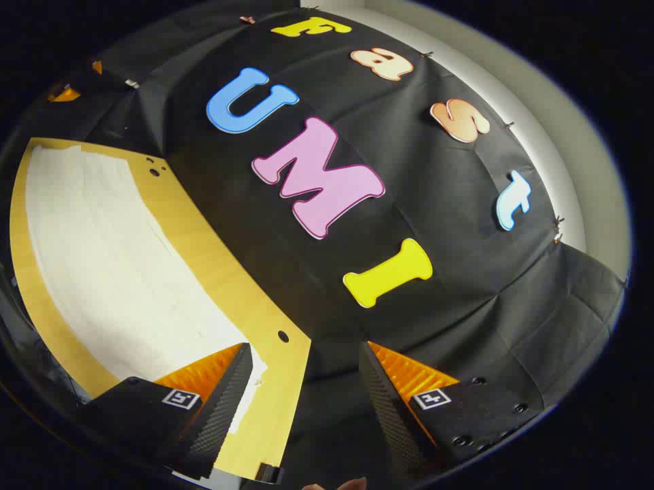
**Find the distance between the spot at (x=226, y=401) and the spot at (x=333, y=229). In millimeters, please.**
673 mm.

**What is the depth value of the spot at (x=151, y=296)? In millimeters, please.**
344 mm.

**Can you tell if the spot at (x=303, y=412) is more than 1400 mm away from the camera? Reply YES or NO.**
NO.

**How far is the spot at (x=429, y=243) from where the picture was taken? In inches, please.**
27.2 in.

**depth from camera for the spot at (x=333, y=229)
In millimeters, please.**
725 mm.

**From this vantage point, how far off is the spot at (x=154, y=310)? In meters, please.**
0.326 m.

